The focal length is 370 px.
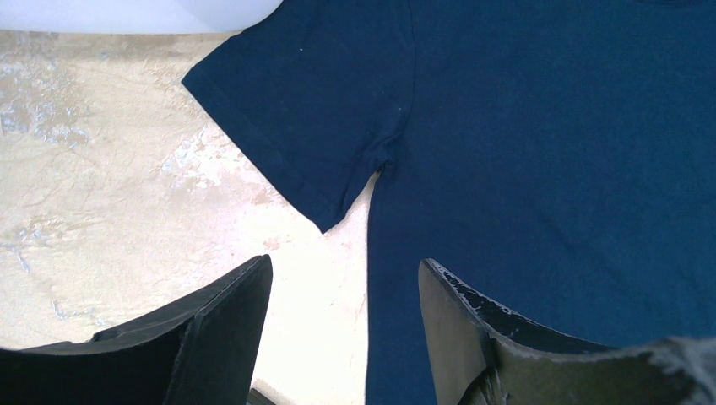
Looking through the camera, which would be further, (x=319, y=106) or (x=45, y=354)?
(x=319, y=106)

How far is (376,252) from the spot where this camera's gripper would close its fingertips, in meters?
0.149

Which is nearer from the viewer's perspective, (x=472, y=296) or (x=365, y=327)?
(x=472, y=296)

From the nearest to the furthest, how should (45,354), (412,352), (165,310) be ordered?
(45,354) < (165,310) < (412,352)

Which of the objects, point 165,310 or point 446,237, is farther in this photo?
point 446,237

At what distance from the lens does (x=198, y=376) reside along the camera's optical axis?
3.20 inches

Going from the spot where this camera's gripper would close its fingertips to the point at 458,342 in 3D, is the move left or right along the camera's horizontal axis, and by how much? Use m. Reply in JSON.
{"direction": "right", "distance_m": 0.031}

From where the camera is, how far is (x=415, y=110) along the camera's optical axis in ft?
0.975

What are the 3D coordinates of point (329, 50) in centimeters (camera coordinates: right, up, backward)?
(-2.7, 12.7, -30.0)

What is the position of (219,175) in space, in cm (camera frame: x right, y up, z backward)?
(-11.8, 2.3, -29.9)

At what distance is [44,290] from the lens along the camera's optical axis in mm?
295

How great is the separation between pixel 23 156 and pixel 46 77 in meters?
0.069

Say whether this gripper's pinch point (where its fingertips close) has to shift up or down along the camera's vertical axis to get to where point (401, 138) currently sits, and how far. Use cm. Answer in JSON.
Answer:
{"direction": "up", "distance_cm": 7.7}

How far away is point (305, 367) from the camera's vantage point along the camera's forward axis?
294 mm

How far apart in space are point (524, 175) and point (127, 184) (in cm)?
32.7

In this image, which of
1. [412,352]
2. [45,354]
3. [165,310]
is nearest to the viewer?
[45,354]

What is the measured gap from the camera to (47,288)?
29.5cm

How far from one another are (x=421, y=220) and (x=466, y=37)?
0.512 ft

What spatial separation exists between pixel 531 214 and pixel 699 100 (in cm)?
17.0

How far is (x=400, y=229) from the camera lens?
29.6 centimetres

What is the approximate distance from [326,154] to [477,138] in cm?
12.4

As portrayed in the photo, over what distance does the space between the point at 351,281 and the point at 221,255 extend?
0.108m

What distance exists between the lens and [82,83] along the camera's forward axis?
0.301 meters

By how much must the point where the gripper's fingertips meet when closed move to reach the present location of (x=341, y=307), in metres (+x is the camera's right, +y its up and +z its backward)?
(-0.010, -0.060, -0.147)

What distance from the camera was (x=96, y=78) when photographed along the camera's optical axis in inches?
11.87

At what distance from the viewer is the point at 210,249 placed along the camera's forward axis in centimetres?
29.7

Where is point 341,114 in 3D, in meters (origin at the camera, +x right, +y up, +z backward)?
(-0.017, 0.073, -0.298)
